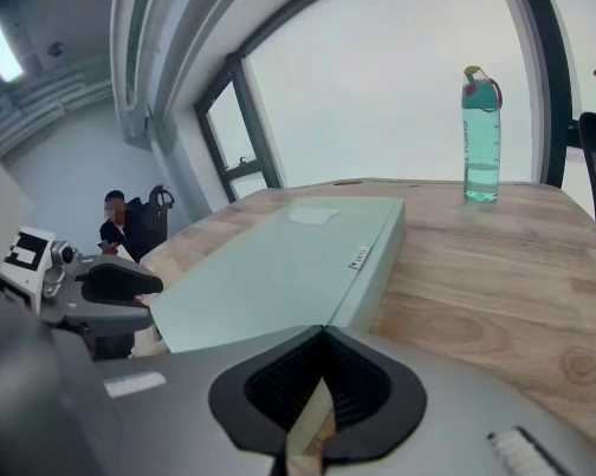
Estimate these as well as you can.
Prompt: Point to the folder.
Response: x=286, y=259

Prompt: How far is the point at x=477, y=157 from where the picture was taken?
Response: about 0.222m

Prompt: how far away is the point at x=319, y=115 from the camera in this shot
Response: about 0.905m

